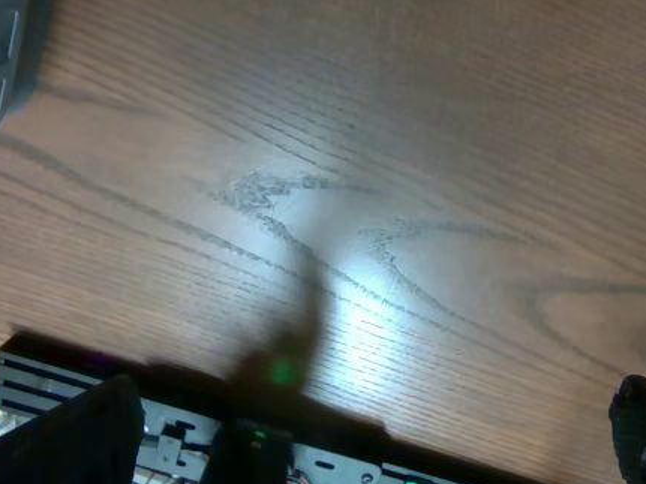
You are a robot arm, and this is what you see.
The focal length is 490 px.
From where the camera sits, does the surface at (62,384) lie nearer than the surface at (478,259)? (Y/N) N.
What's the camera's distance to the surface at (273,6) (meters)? 0.283m.
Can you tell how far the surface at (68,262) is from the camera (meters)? 0.374m.
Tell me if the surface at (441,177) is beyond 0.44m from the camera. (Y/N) N.
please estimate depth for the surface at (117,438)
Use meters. 0.094m.
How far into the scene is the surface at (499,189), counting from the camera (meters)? 0.307m.
